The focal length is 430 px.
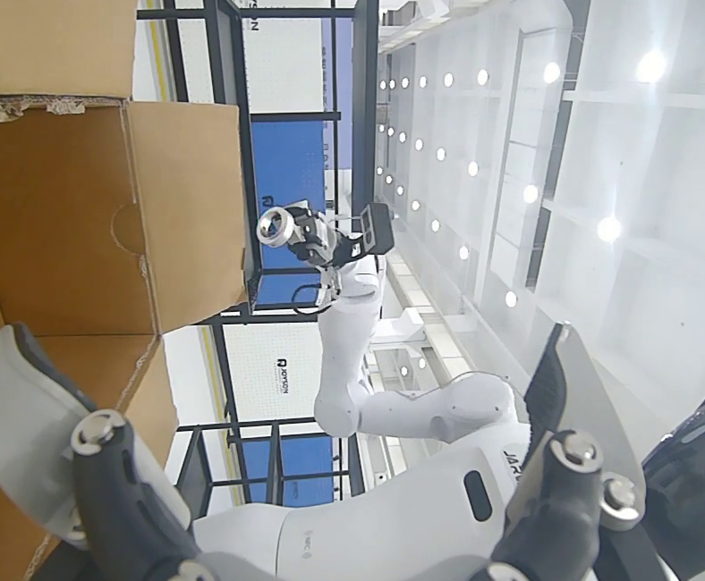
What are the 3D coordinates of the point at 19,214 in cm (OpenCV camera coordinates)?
(-30.4, -7.0, 37.8)

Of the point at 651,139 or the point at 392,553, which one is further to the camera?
the point at 651,139

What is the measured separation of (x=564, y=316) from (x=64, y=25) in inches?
215.16

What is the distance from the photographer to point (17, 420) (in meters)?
0.084

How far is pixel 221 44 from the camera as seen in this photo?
36.52 inches

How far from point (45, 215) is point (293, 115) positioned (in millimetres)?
2820

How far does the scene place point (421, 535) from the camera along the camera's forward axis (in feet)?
1.573

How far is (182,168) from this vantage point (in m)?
0.397

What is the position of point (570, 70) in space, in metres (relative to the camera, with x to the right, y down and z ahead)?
(2.386, -2.416, 4.725)

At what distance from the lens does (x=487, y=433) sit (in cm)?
59.0

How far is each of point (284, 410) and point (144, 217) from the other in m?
3.757

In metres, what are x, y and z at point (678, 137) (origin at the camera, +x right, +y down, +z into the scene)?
(2.880, -1.358, 3.754)

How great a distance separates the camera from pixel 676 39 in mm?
3712

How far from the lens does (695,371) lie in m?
3.686

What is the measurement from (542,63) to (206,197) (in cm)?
570.4

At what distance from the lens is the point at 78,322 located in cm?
42.3

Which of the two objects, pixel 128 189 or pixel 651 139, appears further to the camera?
pixel 651 139

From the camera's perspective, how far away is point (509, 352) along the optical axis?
5.539m

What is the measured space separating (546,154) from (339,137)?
3051 millimetres

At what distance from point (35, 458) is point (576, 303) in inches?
213.38

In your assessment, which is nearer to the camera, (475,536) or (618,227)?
(475,536)

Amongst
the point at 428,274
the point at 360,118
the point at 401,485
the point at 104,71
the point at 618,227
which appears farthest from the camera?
the point at 428,274

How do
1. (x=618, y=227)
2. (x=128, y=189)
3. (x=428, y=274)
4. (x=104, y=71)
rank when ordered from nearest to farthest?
1. (x=104, y=71)
2. (x=128, y=189)
3. (x=618, y=227)
4. (x=428, y=274)
